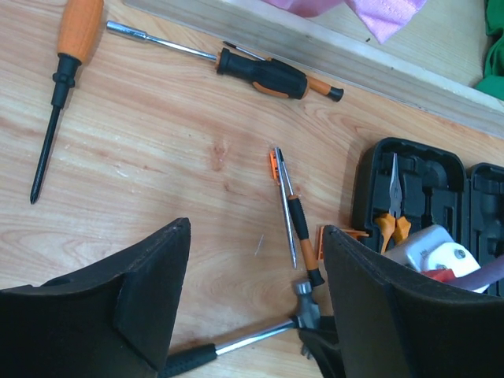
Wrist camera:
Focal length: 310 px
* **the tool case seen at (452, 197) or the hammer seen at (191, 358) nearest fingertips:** hammer
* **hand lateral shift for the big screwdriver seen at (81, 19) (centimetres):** left 14.7
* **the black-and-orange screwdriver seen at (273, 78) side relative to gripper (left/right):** right
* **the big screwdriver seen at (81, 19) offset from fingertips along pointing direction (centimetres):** 18.3
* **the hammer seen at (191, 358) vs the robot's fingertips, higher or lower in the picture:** lower
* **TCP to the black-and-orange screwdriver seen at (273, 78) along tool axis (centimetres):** 19.7
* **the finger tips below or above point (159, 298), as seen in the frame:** above
